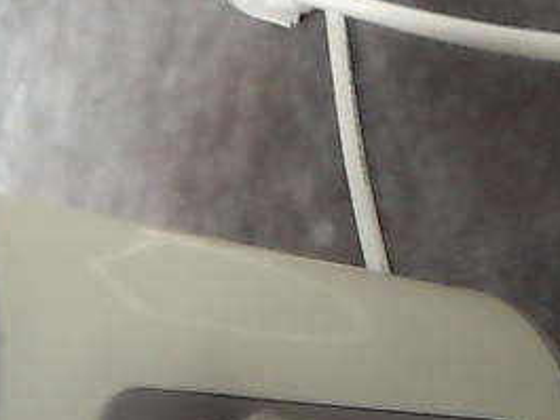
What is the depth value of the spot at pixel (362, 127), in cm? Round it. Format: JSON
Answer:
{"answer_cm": 34}
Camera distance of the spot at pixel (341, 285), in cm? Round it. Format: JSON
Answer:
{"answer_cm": 20}
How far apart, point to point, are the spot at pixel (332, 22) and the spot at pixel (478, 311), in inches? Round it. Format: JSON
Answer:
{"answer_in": 6}
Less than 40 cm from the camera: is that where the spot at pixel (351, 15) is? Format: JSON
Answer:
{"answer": true}
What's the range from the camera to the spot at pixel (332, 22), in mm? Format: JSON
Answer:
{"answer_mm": 351}
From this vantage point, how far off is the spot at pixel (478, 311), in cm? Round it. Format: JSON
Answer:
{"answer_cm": 23}
